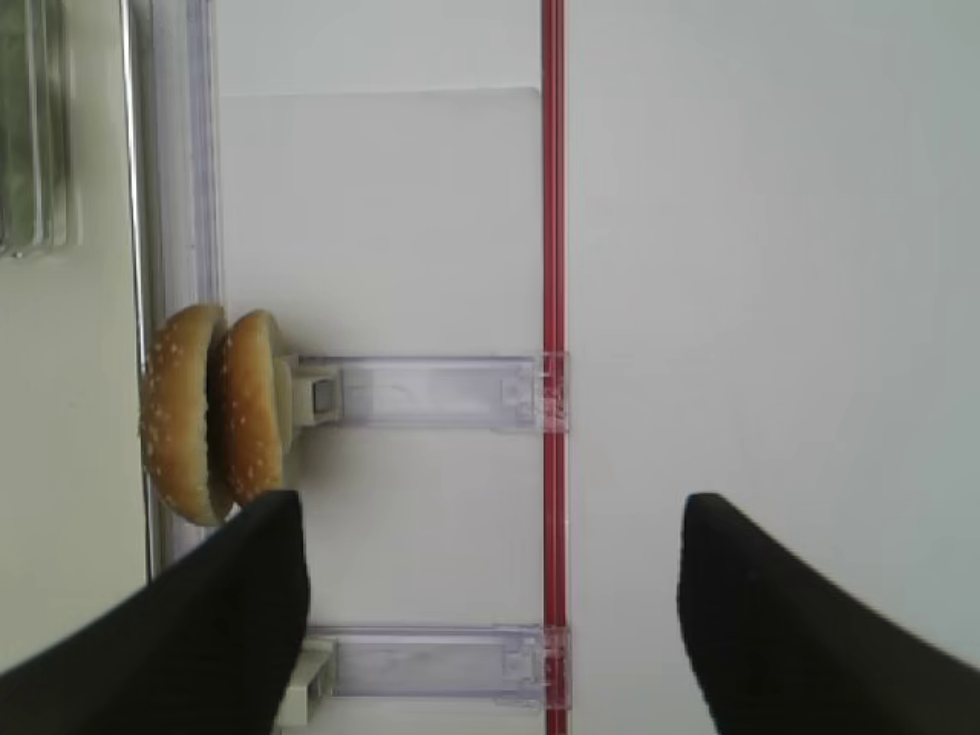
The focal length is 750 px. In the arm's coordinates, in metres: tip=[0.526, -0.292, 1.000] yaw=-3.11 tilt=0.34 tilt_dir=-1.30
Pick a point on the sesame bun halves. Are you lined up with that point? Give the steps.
Sesame bun halves: pixel (251, 401)
Where the gripper would land: (530, 391)
Offset right in the image ≈ -0.100 m
Offset up in the image ≈ 0.005 m
Image right, in the arm's axes = (cos(yaw), sin(yaw)) = (cos(-3.11), sin(-3.11)) = (-1.000, -0.032)
Image up, in the arm's axes = (-sin(yaw), cos(yaw)) = (0.032, -1.000)
Move = offset right * image right + offset up * image up = -0.100 * (-1.000, -0.032) + 0.005 * (0.032, -1.000) = (0.100, -0.002) m
Target = tip + move = (0.526, -0.292) + (0.100, -0.002) = (0.626, -0.294) m
Length of the move = sqrt(0.100^2 + (-0.002)^2) = 0.100 m
Lined up (within 0.02 m)? 0.100 >= 0.02, so no
